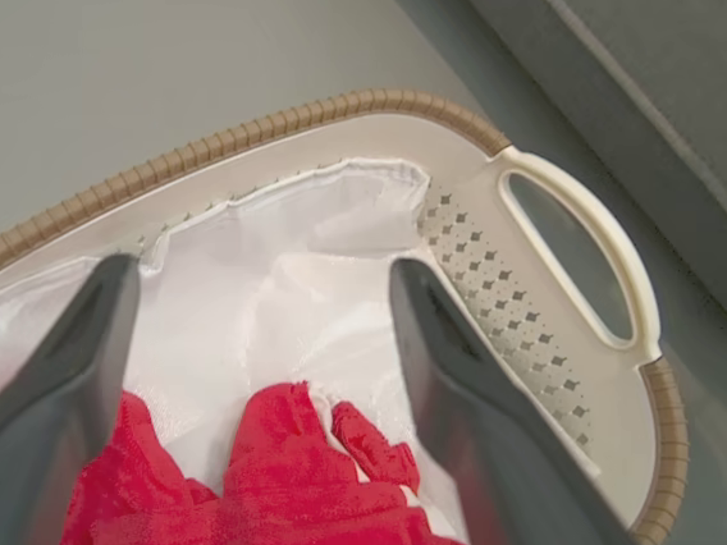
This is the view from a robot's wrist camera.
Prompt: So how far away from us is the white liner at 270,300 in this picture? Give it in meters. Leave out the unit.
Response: 0.359

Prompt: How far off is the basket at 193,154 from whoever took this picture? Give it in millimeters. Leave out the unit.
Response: 255

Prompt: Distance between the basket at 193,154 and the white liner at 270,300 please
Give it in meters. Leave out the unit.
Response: 0.124

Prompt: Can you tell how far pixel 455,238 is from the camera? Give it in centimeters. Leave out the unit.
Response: 36.6

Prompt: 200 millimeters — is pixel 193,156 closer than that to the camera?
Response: nope

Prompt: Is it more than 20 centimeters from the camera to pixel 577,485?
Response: nope

